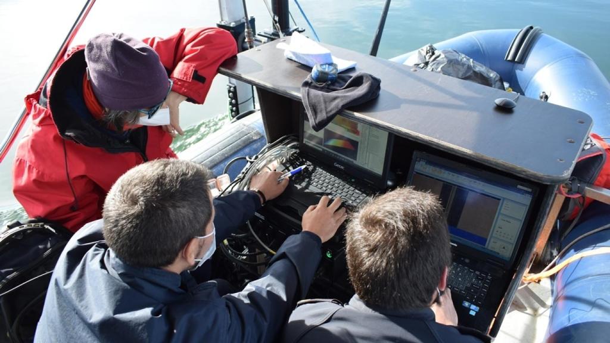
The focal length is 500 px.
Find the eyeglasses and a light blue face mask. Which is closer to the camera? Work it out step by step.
Eyeglasses: at (157, 105), depth ≈ 130.3 cm
Light blue face mask: at (208, 250), depth ≈ 112.2 cm
Compare the depths: 112.2 < 130.3
Closer to the camera: light blue face mask
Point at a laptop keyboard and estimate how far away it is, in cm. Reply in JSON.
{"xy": [330, 184], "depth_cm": 134.3}
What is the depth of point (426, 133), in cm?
99.4
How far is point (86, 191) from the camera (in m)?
1.320
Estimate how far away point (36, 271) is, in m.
1.197
